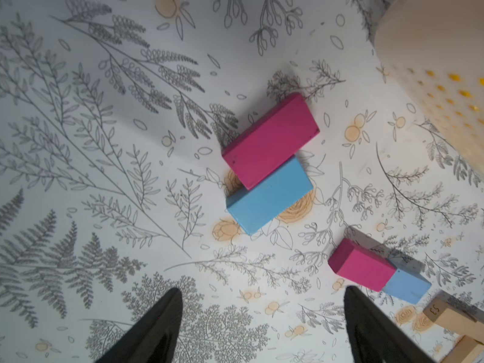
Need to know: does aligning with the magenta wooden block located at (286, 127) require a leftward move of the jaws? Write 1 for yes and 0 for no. 0
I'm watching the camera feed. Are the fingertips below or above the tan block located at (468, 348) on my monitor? above
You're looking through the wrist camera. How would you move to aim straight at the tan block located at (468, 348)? right 29.5cm, down 24.3cm
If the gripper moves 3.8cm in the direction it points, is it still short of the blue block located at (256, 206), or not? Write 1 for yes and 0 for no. 1
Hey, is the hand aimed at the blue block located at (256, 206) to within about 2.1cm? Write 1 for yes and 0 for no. 1
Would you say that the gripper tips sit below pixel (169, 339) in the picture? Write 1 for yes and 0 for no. 0
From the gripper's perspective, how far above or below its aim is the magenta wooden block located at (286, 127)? up 5.8cm
